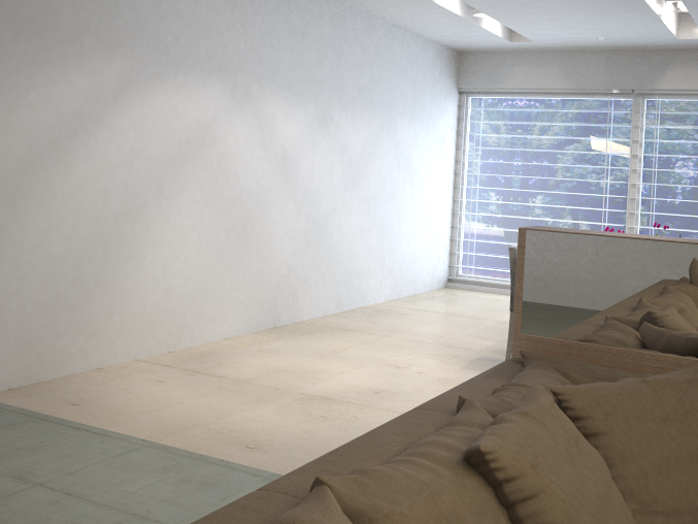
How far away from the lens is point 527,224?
9.58 m

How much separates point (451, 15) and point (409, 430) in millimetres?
6089

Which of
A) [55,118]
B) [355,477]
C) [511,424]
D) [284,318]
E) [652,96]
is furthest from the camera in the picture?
[652,96]

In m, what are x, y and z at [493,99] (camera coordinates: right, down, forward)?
(1.53, -1.72, 9.64)

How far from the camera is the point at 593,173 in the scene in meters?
9.25

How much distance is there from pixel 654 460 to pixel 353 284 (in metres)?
5.70

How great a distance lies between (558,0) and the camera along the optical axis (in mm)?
6634

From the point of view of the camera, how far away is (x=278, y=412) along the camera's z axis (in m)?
4.39

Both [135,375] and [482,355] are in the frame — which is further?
[482,355]

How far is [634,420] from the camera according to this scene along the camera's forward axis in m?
2.16

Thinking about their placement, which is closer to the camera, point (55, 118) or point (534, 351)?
point (534, 351)

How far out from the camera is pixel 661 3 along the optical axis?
7.14 m

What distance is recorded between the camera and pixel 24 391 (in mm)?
4396

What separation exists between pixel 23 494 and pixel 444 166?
22.8 ft

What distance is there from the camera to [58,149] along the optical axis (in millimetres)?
4502

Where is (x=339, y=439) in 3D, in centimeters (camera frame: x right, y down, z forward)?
(-4, 75, 403)

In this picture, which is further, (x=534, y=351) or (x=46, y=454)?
(x=46, y=454)

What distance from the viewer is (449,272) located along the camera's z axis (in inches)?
389

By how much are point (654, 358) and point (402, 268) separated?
19.8 feet

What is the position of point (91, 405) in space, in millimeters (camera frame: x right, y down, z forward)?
(-1190, 661, 4240)

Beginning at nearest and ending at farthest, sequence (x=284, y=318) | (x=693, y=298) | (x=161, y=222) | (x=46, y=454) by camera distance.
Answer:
(x=693, y=298) → (x=46, y=454) → (x=161, y=222) → (x=284, y=318)

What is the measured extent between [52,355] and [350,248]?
3425mm

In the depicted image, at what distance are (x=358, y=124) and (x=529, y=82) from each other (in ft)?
8.38
